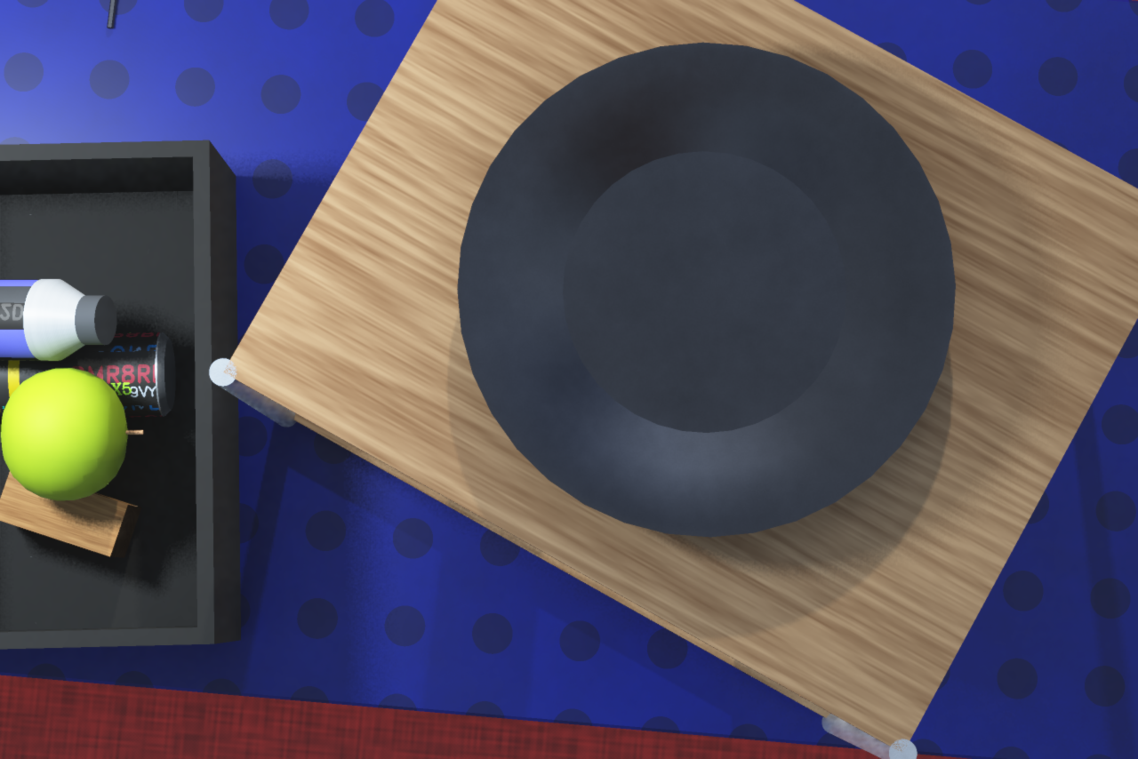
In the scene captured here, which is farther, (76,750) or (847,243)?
(76,750)

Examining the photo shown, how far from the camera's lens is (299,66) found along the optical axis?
1.535m

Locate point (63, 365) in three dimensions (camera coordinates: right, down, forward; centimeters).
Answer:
(-31.4, -0.9, 145.9)

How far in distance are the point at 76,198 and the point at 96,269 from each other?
48 millimetres

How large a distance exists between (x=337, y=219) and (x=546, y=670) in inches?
15.69

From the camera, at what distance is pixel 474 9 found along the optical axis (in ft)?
4.056

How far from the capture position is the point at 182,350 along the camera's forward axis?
4.967ft

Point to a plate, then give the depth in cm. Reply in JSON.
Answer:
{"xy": [706, 290], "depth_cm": 122.0}

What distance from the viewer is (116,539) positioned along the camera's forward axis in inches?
57.21

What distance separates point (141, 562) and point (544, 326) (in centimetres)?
41.4

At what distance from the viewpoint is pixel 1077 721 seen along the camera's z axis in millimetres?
1500

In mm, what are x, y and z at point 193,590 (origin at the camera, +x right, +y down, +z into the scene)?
(-239, 135, 1500)

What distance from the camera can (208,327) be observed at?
55.03 inches

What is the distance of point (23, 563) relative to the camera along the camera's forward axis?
1500 mm

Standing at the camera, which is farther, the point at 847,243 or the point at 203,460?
the point at 203,460

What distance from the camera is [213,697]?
6.881 feet

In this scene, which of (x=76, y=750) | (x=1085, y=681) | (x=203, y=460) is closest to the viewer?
(x=203, y=460)

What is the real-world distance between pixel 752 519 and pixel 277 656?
0.426 metres
